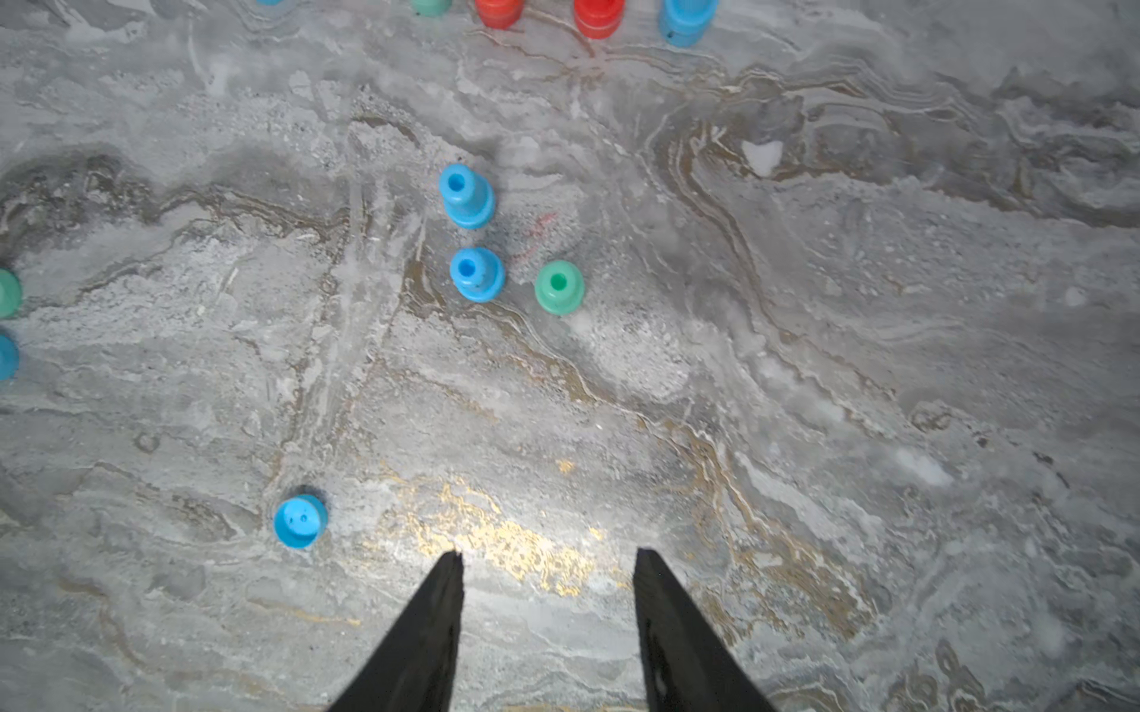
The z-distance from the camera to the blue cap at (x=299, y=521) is 22.5cm.
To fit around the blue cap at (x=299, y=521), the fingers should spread 3.1cm.
